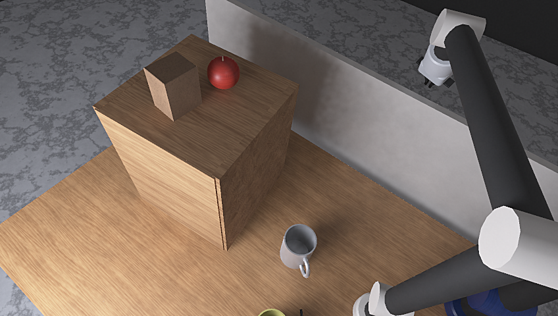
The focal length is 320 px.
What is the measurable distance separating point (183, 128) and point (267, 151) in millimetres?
193

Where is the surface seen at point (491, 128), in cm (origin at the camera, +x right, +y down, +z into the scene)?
(26.7, -3.7, 40.5)

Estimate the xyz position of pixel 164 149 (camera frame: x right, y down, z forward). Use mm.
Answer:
(-194, -15, 549)

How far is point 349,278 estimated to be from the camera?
79.7 cm

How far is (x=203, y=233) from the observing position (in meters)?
0.789

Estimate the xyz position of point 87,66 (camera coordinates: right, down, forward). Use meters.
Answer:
(-1.195, -0.568, 2.010)

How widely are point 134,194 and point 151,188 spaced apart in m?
0.154

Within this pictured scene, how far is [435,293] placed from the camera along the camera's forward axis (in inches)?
18.03

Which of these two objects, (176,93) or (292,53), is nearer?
(176,93)

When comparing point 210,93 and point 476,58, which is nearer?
point 476,58

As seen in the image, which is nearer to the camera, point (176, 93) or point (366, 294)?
point (176, 93)

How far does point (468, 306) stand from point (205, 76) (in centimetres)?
76.6

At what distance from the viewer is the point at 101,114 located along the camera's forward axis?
0.585 m

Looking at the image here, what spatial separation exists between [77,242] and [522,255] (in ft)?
2.860

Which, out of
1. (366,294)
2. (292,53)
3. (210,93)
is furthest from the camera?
(292,53)

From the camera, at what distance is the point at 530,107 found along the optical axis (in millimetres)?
2188

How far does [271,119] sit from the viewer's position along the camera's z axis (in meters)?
0.617

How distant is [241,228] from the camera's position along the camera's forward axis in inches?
32.37

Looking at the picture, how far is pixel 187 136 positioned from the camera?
56.9 cm

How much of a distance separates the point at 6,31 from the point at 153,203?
2175 millimetres

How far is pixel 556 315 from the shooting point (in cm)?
140.9

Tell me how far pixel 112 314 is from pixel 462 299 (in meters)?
0.791

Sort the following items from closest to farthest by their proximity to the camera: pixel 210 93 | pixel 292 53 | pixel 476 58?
pixel 476 58, pixel 210 93, pixel 292 53
